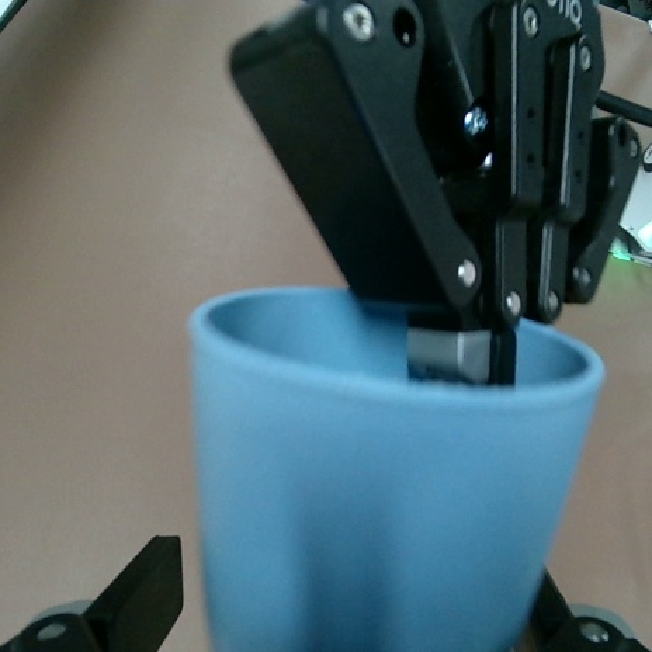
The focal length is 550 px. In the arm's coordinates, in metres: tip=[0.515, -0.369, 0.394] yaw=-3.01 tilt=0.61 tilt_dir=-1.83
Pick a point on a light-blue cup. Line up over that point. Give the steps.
Light-blue cup: at (381, 509)
Where the gripper would land: (344, 549)
Offset right in the picture ≈ -0.006 m (as if seen from straight overhead; perspective puts the point's pixel right of the landing spot)
Offset up in the picture ≈ -0.001 m
Picture right, in the arm's axes = (cos(yaw), sin(yaw)) = (cos(-3.01), sin(-3.01)) = (-0.991, -0.131)
Picture up, in the arm's axes = (-sin(yaw), cos(yaw)) = (0.131, -0.991)
Move = offset right * picture right + offset up * picture up = -0.006 * (-0.991, -0.131) + (-0.001) * (0.131, -0.991) = (0.006, 0.002) m
Goal = tip + move = (0.515, -0.369) + (0.006, 0.002) = (0.521, -0.367) m
Length of the move = sqrt(0.006^2 + 0.002^2) = 0.006 m
Already lined up (within 0.02 m)? 0.006 < 0.02, so yes
